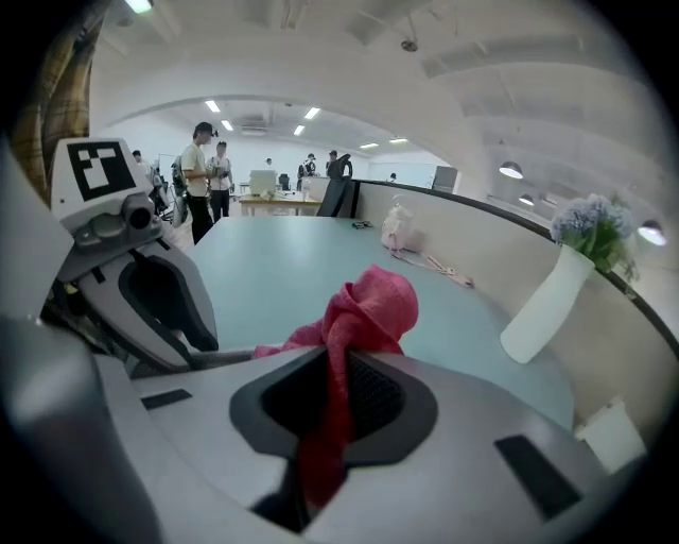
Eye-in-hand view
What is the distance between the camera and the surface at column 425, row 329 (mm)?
That's 265 mm.
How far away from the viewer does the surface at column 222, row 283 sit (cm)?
About 28.8 cm.
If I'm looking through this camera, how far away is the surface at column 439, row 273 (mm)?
It's roughly 483 mm from the lens.
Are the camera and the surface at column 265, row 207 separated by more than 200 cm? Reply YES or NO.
NO
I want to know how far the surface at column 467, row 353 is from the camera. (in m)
The surface at column 467, row 353 sits about 0.220 m away.
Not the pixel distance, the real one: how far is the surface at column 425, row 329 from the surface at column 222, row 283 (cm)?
Close to 41.6 cm.
